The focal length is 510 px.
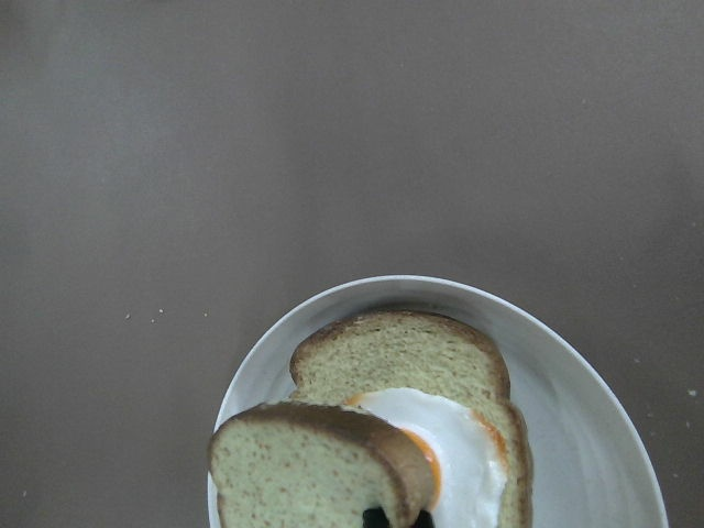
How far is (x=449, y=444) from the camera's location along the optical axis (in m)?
0.21

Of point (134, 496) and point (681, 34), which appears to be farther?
point (134, 496)

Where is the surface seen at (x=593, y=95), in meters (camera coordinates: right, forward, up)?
(0.106, 0.225, 0.074)

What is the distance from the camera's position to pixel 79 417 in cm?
33.4

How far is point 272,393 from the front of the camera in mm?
263

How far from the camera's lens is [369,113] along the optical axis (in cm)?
27.0

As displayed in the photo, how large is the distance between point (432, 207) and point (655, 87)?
10.7 centimetres

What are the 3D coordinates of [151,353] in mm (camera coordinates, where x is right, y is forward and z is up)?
(-125, 314, -56)

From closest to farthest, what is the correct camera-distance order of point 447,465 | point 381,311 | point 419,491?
point 419,491
point 447,465
point 381,311

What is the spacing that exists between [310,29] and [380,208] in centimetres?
11.6

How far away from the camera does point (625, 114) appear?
21.9cm

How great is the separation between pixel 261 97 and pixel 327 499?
0.748ft

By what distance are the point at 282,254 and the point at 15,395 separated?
23.8 cm

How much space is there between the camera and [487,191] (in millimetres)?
240

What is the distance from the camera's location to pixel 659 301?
0.676 ft

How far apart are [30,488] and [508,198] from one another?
14.34 inches

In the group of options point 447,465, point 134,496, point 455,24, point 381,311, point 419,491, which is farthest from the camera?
point 134,496

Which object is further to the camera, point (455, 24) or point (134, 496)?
point (134, 496)

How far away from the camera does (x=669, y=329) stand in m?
0.20

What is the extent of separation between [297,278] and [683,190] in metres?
0.18

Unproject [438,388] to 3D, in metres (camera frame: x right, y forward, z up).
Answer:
(0.036, 0.215, -0.053)

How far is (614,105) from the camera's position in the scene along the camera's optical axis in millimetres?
221

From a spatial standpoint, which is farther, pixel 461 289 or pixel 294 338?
pixel 294 338
